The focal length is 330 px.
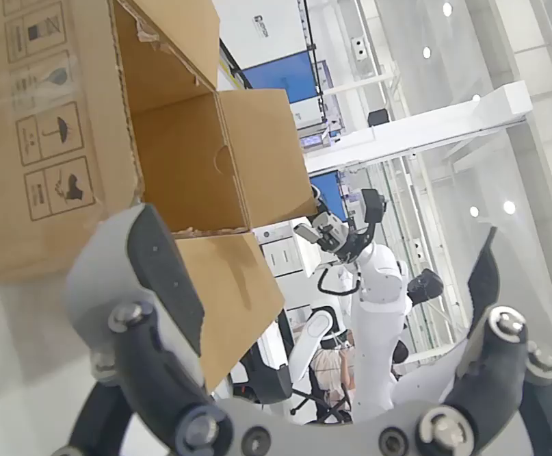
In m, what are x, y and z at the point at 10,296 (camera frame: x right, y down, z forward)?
(-0.238, 0.061, 0.321)

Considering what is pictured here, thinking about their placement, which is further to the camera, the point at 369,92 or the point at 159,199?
the point at 369,92

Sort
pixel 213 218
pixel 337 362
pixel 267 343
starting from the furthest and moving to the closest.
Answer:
pixel 337 362 → pixel 267 343 → pixel 213 218

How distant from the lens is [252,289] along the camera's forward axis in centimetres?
39.5

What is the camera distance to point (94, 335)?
0.088m

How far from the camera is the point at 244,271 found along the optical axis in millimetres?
396

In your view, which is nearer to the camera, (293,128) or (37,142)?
(37,142)

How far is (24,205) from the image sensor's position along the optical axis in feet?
0.798

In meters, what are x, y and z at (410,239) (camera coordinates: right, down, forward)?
(2.916, 0.257, 6.830)

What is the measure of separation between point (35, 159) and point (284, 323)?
86.64 inches

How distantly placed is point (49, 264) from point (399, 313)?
584 millimetres

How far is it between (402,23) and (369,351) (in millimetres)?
7105

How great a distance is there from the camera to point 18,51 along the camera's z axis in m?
0.232

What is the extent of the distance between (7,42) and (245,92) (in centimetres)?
34.3

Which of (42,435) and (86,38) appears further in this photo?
(42,435)

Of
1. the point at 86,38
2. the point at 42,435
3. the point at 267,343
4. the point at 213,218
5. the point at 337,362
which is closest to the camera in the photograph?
the point at 86,38

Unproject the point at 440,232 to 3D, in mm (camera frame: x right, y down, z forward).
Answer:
(3449, 107, 6495)

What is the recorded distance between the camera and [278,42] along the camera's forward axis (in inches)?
146.92

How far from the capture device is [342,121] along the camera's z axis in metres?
6.535

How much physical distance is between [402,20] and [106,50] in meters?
7.372

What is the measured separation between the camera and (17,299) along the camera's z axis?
1.072 ft

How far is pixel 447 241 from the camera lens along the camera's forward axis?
6.398 meters

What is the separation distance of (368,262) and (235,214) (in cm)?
27.7
